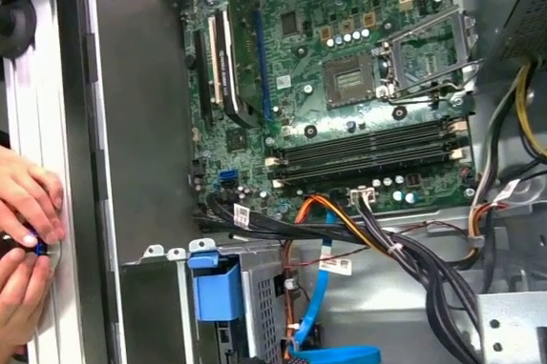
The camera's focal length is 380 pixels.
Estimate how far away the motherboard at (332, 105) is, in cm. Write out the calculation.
True size ≈ 25.1 cm
Edge pixels: (191, 110), (471, 102)
Size in the image = sqrt((471 - 191)^2 + (110 - 102)^2) = 280 px
Distance = focal length * true size / size in the image = 380 * 25.1 / 280 = 34.1 cm
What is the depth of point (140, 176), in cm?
28.2
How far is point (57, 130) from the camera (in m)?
0.485
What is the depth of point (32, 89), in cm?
50.2
